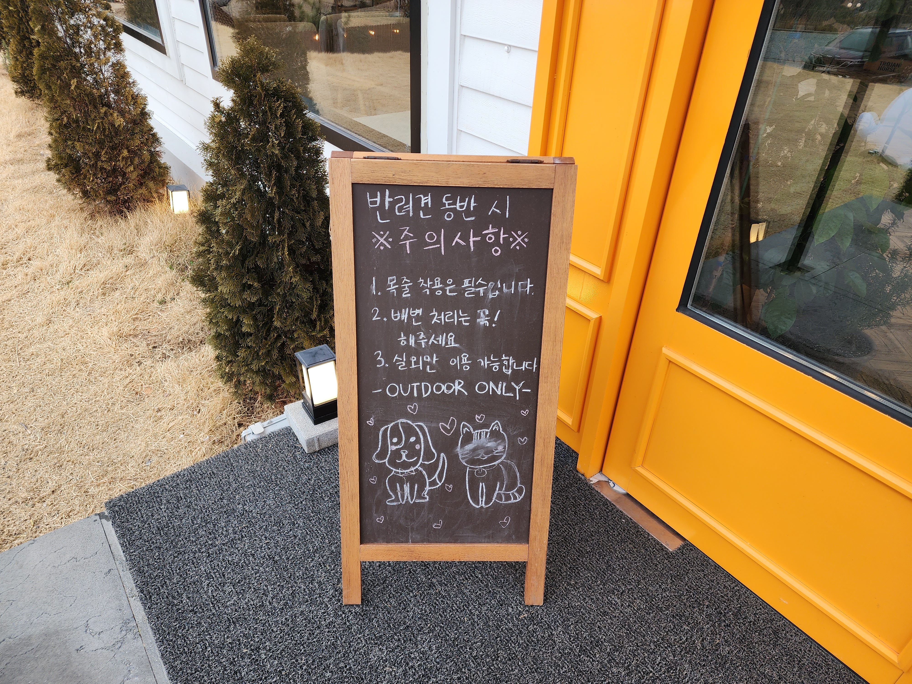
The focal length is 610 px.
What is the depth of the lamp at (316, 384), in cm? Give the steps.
Opposite edges: (313, 347), (325, 421)
Physical span ~ 24.8 cm
Span in pixels = sqrt((325 - 313)**2 + (421 - 347)**2) = 75 px
Depth = focal length * physical span / span in pixels = 610 * 24.8 / 75 = 201.7 cm
